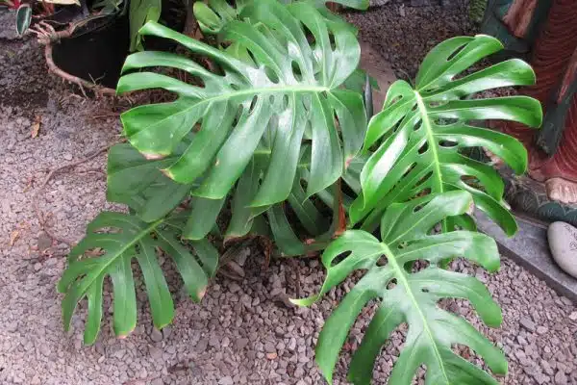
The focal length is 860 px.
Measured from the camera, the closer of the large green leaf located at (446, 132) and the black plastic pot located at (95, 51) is the large green leaf.
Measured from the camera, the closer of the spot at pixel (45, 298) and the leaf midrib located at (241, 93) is the leaf midrib located at (241, 93).
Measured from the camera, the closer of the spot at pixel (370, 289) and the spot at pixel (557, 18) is the spot at pixel (370, 289).
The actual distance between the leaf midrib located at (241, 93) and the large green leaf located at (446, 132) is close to 0.42 m.
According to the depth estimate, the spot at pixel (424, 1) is 3.24 m from the camera.
